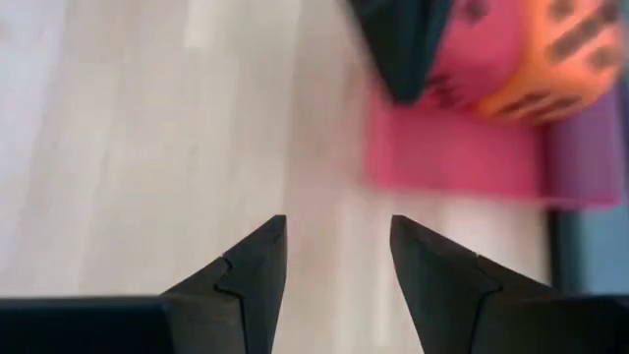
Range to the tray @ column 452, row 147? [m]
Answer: 0.289 meters
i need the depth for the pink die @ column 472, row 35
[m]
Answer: 0.213 meters
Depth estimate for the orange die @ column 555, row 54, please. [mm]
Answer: 222 millimeters
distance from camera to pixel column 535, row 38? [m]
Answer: 0.222 meters
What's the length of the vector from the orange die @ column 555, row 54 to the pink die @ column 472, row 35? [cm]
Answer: 6.5 centimeters
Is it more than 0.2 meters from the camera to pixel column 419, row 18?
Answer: no
